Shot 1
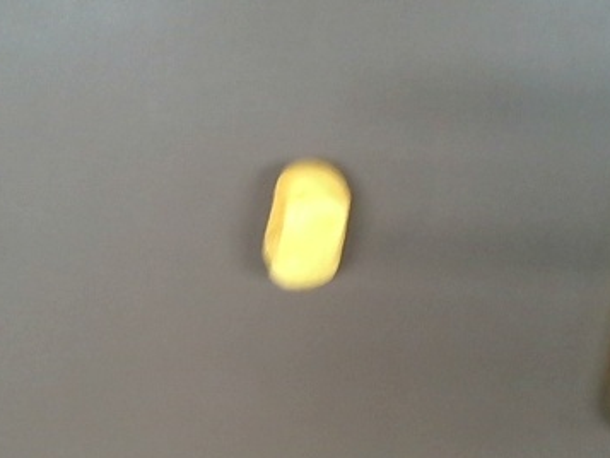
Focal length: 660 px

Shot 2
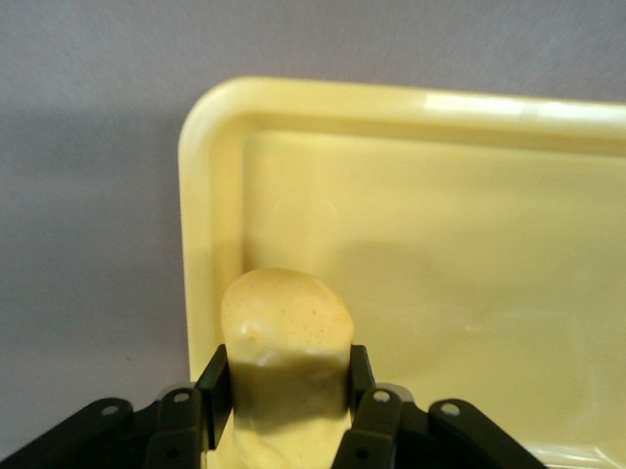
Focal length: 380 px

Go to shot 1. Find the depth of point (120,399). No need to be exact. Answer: 550 mm
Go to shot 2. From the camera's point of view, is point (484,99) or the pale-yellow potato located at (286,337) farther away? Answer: Point (484,99)
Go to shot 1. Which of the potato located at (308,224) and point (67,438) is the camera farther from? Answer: Point (67,438)
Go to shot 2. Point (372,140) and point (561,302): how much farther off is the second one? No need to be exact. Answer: 31 mm
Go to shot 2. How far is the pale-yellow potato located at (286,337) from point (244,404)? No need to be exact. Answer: 33 mm
